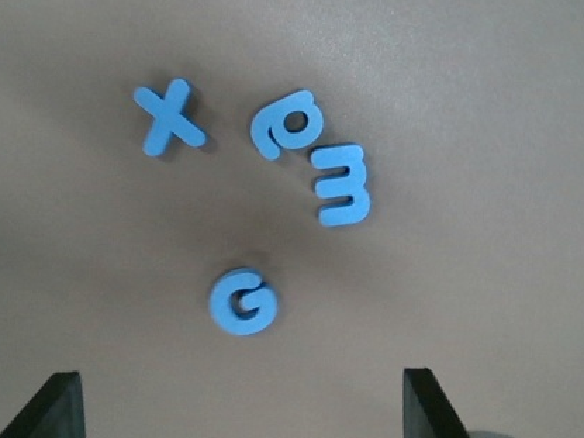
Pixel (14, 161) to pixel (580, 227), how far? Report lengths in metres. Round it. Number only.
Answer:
0.27
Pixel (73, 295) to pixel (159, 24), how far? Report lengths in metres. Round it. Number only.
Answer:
0.14
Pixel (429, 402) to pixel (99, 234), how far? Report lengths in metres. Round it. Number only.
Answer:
0.19
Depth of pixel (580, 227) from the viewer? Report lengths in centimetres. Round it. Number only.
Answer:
26
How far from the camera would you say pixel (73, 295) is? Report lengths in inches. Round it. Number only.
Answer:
11
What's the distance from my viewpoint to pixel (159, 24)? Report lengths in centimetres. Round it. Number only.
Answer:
24
